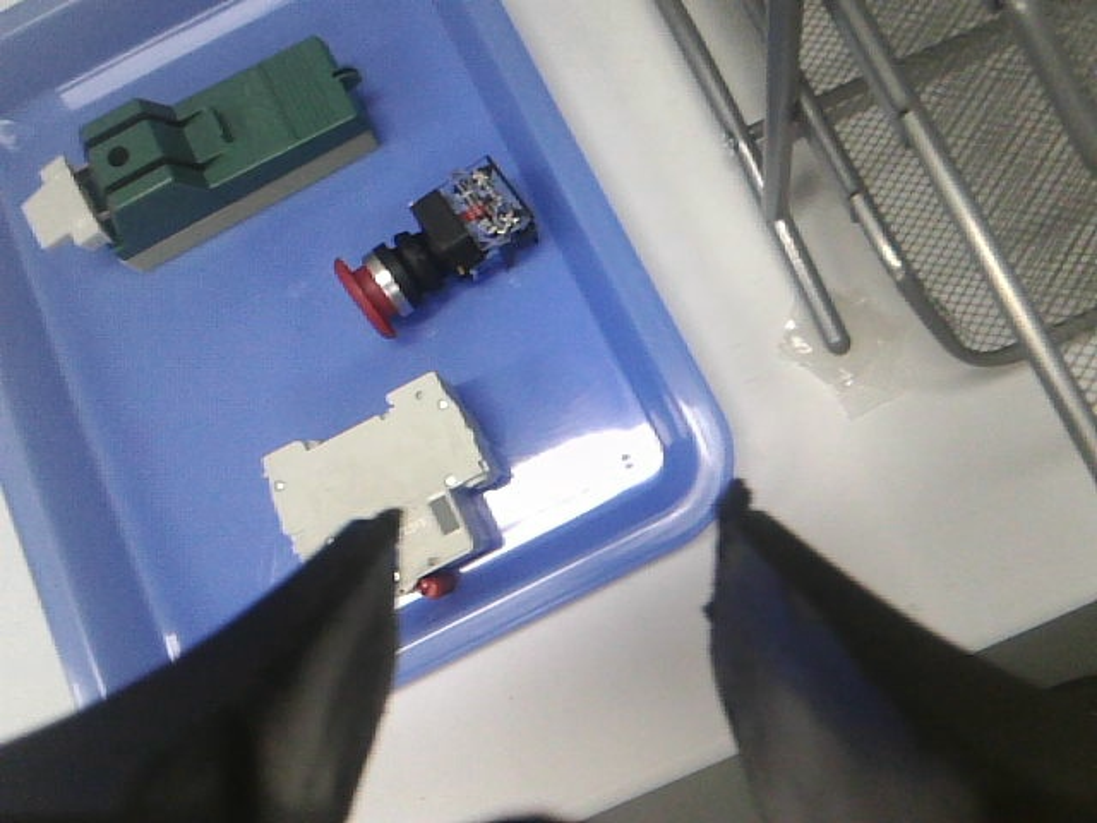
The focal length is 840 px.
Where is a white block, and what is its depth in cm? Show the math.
Position in the image: (386, 489)
Endpoints: (293, 547), (485, 448)
Size in pixels = √((485 - 293)² + (547 - 448)²) = 216 px
True size ≈ 7.9 cm
Distance from the camera = focal length · true size / size in pixels = 840 · 7.9 / 216 = 30.7 cm
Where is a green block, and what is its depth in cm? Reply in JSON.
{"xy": [208, 155], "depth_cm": 34.0}
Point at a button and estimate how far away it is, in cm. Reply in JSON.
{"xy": [437, 249], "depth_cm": 32.5}
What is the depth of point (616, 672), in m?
0.32
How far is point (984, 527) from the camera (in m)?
0.31
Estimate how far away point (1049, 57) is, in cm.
16.1
